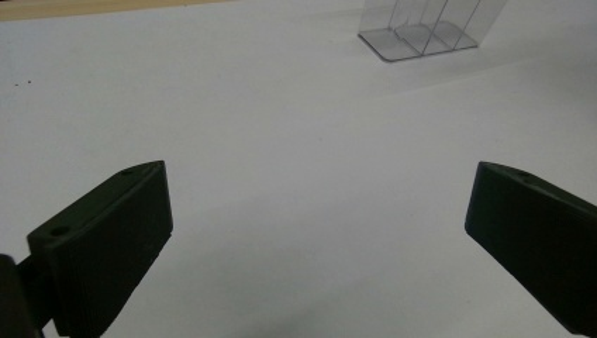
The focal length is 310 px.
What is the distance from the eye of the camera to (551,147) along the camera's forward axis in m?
0.243

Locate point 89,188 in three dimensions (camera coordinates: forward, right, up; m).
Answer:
(0.181, -0.125, -0.011)

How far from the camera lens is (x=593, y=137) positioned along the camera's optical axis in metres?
0.256

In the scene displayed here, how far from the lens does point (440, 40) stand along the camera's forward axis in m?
0.303

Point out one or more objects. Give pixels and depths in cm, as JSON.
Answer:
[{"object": "organizer", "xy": [423, 31], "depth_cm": 29.6}]

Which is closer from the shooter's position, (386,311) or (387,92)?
(386,311)

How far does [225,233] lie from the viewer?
17.3cm

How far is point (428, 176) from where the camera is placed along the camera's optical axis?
0.699 feet

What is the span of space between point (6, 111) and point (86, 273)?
232 mm

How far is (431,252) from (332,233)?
5.8 cm

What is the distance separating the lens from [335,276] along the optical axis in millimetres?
163

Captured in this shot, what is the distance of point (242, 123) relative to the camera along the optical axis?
0.228m

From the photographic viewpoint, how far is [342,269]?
16.6 centimetres

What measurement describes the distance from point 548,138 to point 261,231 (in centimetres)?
24.6

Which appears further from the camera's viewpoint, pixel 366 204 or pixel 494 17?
pixel 494 17

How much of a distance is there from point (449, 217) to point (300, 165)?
0.333ft

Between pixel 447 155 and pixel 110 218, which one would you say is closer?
pixel 110 218

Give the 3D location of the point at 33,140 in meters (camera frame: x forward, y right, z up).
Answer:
(0.199, -0.174, 0.019)
